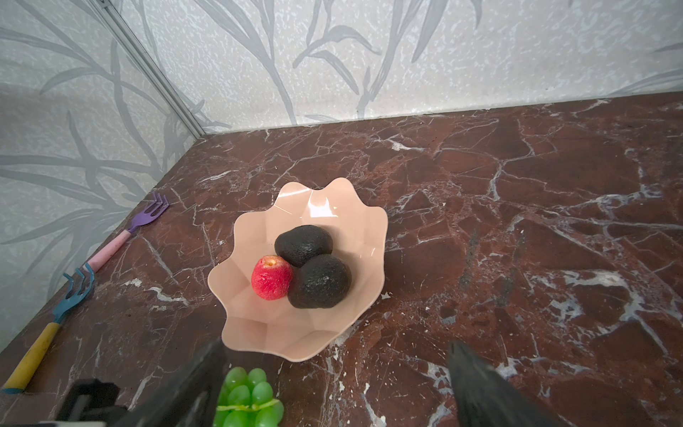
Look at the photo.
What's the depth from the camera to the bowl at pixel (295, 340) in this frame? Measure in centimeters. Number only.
27.8
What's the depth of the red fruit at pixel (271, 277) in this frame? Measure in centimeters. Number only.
31.5
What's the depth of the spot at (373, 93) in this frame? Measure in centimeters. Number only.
57.3
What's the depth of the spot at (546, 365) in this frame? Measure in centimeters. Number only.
23.3
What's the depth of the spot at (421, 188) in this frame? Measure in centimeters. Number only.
40.7
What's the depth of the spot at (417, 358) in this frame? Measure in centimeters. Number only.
26.6
